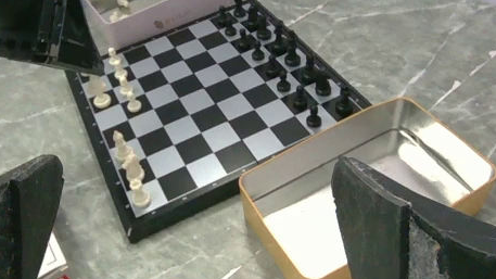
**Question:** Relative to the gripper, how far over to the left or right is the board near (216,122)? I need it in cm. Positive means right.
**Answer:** +0.8

